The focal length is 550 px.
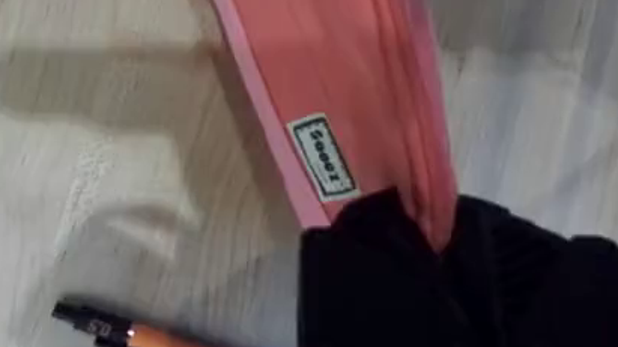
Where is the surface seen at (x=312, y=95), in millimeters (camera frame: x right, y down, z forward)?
(1, -28, 194)

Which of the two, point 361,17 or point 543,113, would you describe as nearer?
point 361,17

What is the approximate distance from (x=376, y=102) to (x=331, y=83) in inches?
0.75

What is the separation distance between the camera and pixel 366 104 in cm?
18.2

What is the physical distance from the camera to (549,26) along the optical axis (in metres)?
0.298

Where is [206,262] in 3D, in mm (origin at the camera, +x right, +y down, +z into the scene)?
(-47, 41, 251)

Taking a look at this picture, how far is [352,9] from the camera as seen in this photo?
0.173 meters

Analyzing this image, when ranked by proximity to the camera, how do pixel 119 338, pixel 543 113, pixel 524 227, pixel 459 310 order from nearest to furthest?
pixel 459 310 → pixel 524 227 → pixel 119 338 → pixel 543 113

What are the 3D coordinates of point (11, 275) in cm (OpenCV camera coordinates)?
(-12.6, 4.3, 22.8)

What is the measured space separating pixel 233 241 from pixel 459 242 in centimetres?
11.7

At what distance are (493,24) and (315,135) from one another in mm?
144

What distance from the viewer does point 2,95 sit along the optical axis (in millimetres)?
224

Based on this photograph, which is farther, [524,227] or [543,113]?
[543,113]

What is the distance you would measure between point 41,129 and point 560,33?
10.46 inches

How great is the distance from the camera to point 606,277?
148 millimetres

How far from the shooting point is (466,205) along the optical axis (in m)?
0.178

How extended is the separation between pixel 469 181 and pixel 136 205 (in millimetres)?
167

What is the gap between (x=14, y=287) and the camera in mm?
229

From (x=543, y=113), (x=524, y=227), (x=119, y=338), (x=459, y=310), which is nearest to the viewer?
(x=459, y=310)

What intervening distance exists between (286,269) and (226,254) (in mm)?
30

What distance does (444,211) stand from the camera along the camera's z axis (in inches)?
6.88

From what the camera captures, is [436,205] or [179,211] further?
[179,211]

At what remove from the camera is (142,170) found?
0.793ft
